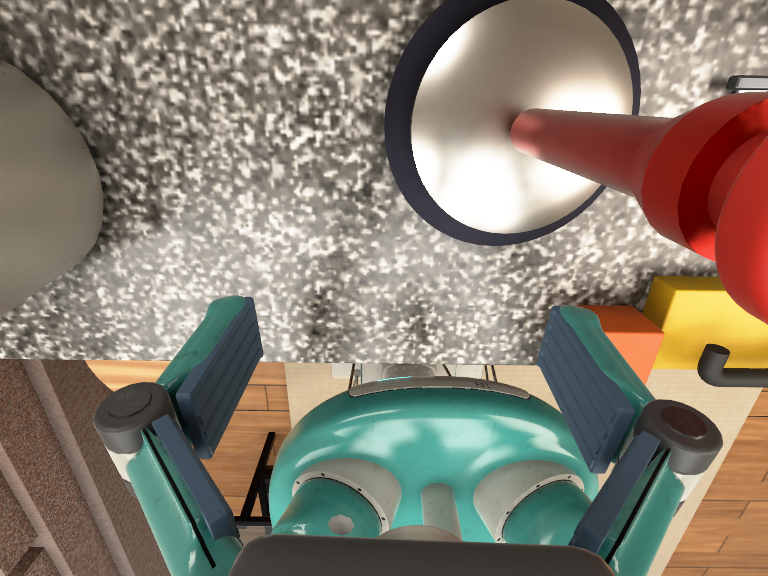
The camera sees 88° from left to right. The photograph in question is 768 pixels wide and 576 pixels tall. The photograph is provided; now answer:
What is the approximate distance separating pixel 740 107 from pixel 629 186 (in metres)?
0.041

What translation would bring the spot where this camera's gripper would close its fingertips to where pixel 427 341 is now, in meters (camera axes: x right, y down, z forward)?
(0.036, 0.037, 0.244)

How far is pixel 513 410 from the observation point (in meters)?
0.561

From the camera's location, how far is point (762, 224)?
6.7 cm

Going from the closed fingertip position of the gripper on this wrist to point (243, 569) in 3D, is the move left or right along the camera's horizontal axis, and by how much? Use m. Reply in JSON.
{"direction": "left", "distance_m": 0.016}

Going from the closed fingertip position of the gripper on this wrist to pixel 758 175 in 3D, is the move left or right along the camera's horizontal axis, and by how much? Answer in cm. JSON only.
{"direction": "right", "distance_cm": 6.0}

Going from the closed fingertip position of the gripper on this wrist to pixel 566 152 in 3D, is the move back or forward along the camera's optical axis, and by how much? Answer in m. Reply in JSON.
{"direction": "forward", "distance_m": 0.032}

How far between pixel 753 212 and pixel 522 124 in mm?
174

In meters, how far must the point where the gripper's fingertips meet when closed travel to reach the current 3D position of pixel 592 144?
0.099

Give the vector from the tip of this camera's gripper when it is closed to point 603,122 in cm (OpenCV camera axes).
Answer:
(7.7, -7.6, 1.3)

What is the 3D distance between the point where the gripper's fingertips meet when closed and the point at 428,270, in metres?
0.216

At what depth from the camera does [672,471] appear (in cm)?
8.5

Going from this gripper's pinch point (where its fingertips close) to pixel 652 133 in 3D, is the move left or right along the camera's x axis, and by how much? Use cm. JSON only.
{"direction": "right", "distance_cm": 7.3}

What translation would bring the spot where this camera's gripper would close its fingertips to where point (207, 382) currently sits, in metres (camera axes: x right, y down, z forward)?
(-0.050, 0.010, -0.036)

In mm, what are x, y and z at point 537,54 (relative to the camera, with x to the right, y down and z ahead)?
(92, -140, 238)

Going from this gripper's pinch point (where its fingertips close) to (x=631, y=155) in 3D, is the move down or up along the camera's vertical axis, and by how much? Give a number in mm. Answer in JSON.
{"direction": "up", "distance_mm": 56}

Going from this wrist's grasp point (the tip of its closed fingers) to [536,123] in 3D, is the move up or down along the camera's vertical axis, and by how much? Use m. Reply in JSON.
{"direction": "up", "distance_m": 0.099}

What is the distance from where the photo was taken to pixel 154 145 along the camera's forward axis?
302 mm

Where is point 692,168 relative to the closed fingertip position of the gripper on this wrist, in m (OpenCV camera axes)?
(0.066, -0.042, -0.044)
